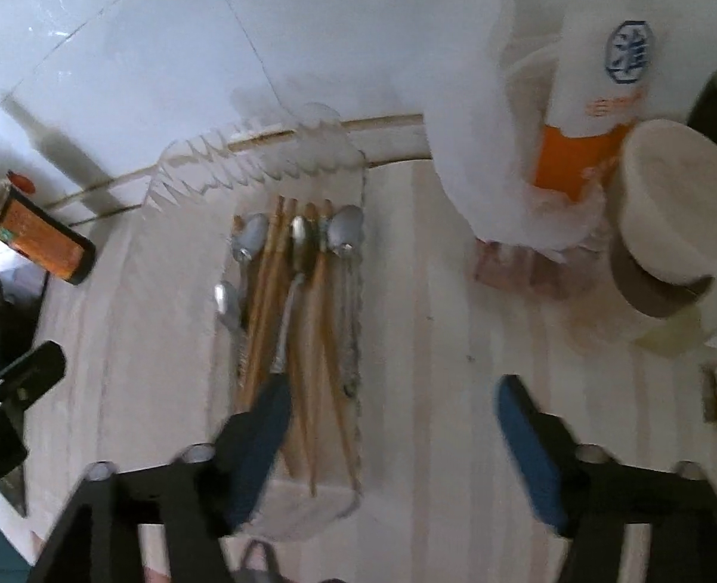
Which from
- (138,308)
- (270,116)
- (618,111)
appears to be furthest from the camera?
(138,308)

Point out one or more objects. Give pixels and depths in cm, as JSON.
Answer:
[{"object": "white plastic bag", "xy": [490, 129], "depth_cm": 16.7}, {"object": "orange-and-white carton", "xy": [592, 117], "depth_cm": 15.9}, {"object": "lidded tub", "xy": [682, 200], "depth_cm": 9.1}]

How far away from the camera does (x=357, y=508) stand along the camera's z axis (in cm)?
22.5

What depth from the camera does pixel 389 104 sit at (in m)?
0.264

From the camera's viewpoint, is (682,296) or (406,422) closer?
(682,296)

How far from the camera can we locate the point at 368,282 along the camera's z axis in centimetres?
27.8

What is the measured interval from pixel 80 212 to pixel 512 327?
54.2 centimetres

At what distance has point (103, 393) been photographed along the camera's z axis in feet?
1.015

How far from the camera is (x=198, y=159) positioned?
325 millimetres

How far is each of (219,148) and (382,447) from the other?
29.4 centimetres

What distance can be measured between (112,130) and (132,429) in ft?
0.951

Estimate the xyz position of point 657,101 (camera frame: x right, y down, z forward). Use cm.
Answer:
(23.1, -15.1, 18.8)

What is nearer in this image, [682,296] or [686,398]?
[682,296]

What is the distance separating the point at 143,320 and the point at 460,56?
34.9 centimetres

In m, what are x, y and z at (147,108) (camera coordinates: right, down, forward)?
(-0.195, -0.161, 0.262)

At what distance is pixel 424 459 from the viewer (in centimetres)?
22.6

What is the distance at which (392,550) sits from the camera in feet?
0.683

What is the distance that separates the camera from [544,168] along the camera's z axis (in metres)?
0.203
